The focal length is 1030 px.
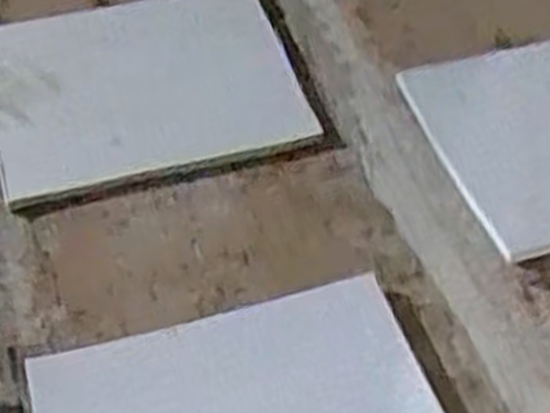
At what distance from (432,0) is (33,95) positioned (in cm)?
39.4

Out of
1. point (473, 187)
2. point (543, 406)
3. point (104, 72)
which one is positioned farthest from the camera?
point (104, 72)

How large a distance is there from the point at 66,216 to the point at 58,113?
4.33 inches

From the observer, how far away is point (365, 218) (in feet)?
2.733

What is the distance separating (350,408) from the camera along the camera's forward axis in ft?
2.323

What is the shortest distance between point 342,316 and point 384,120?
0.211 metres

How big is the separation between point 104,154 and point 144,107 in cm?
5.9

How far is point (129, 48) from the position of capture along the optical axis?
0.944 meters

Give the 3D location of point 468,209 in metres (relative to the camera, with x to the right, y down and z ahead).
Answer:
(0.155, 0.002, 0.827)

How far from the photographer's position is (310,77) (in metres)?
0.925

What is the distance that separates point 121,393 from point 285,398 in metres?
0.115

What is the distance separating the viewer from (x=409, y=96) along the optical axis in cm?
89.7

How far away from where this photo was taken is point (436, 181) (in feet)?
2.774

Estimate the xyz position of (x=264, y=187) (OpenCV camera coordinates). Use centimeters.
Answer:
(-0.9, -1.6, 85.7)

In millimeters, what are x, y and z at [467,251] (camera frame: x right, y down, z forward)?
(151, 35, 811)

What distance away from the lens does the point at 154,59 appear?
935 millimetres

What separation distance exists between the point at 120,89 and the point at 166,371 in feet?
0.943

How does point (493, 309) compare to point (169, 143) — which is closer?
point (493, 309)

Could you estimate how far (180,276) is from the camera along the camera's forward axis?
2.650 ft

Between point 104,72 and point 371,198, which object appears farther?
point 104,72

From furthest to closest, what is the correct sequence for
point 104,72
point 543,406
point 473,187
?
point 104,72, point 473,187, point 543,406

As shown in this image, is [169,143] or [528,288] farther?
[169,143]

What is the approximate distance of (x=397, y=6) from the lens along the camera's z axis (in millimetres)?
999
